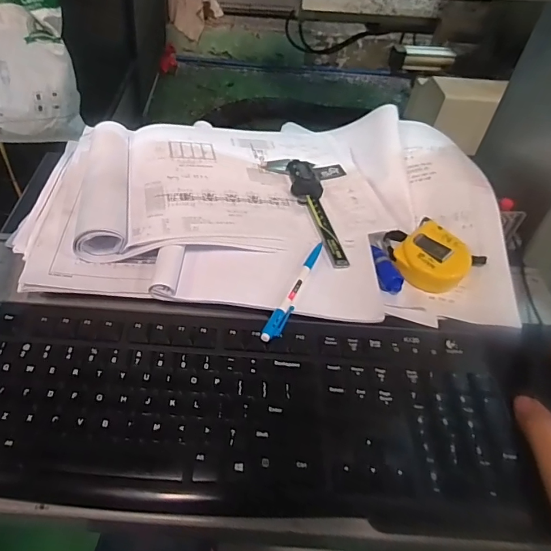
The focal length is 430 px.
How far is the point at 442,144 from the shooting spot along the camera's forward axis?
57.1cm

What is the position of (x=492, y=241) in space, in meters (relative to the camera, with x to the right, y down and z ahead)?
(0.222, -0.037, 0.484)

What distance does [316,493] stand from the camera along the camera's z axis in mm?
312

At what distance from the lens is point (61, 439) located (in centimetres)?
30.5

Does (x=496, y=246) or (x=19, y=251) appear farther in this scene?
(x=496, y=246)

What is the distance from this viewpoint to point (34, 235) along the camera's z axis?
1.345ft

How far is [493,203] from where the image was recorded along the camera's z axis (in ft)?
1.63

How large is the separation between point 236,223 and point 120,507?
26.6 cm

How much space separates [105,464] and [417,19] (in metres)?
2.42

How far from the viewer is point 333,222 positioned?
0.48m

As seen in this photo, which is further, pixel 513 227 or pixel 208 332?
pixel 513 227

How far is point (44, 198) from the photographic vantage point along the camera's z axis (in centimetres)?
47.2

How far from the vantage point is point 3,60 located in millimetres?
568

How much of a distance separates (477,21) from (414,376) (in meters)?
2.19

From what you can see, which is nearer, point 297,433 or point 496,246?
point 297,433

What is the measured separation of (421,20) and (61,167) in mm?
2186

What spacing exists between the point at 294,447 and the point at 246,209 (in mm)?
242

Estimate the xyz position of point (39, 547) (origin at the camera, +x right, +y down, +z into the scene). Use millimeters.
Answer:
(-636, 729, 1138)

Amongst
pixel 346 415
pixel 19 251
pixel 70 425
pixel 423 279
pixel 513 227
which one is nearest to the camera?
pixel 70 425

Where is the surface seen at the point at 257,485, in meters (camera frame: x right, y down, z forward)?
(-0.015, 0.143, 0.309)

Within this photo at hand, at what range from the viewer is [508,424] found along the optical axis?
0.36 metres

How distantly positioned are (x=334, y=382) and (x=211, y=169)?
27.7 centimetres

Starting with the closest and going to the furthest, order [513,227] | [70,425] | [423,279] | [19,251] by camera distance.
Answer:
[70,425] → [19,251] → [423,279] → [513,227]
